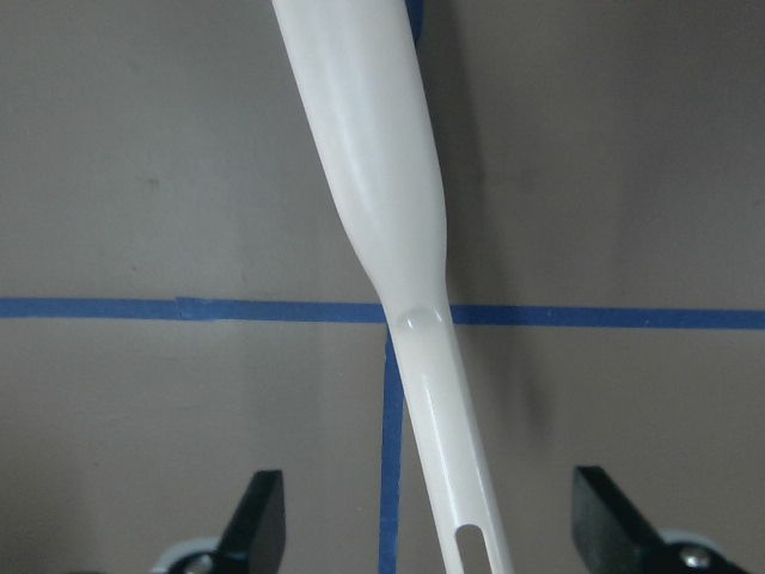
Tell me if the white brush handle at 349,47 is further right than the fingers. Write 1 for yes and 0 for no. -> 0
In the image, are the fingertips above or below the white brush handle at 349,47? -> below
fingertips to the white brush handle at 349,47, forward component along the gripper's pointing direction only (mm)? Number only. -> 19
